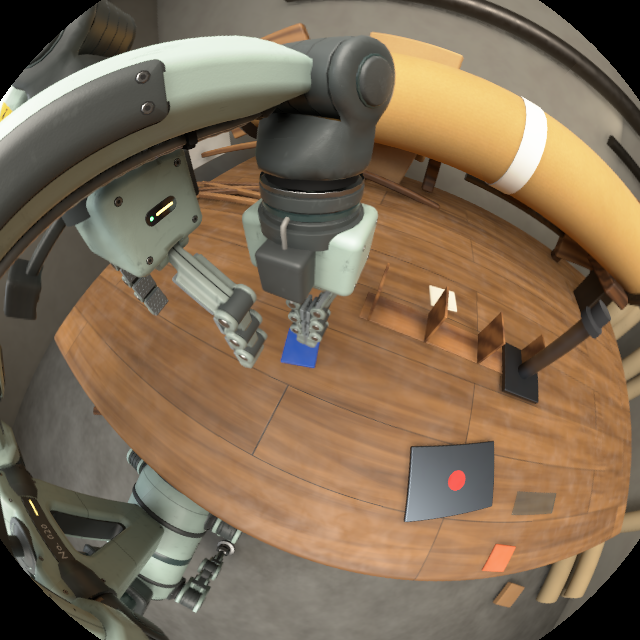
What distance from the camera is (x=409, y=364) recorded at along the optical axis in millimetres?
399

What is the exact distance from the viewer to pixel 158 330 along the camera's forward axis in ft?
1.347

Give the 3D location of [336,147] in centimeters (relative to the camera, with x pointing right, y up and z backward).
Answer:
(0.7, 7.5, -8.2)

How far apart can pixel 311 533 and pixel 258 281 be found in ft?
1.583

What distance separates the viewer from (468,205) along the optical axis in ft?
2.639

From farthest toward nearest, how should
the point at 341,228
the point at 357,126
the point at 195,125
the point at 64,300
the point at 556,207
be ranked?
the point at 64,300, the point at 556,207, the point at 341,228, the point at 357,126, the point at 195,125

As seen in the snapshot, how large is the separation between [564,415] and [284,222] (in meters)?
0.730

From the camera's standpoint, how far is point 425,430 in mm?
333

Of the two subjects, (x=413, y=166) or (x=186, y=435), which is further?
(x=413, y=166)

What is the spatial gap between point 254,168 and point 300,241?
1013mm

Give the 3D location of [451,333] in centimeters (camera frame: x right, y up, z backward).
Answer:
(27.4, -2.8, -43.4)

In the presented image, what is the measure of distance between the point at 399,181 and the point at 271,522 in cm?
109.9

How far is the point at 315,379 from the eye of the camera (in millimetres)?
379

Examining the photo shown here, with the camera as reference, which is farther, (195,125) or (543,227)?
(543,227)

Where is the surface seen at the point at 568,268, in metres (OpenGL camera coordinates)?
(1.255, 0.260, -0.675)

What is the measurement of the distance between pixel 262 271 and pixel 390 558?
427 millimetres

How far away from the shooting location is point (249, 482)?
0.280m

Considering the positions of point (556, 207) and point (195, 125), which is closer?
point (195, 125)

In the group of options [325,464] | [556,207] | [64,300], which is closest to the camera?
[325,464]

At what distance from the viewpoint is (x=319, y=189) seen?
10.4 centimetres

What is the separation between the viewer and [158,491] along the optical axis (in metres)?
0.393

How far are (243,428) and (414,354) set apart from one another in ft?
1.070

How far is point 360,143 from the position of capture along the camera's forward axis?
0.285 feet
